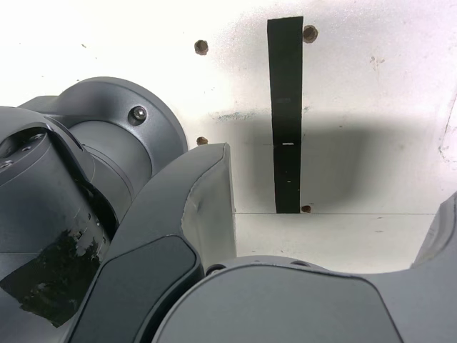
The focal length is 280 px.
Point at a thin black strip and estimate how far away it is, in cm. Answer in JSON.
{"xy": [284, 31], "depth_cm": 16.0}
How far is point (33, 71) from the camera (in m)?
0.193
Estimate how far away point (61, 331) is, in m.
0.131
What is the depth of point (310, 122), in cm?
19.0
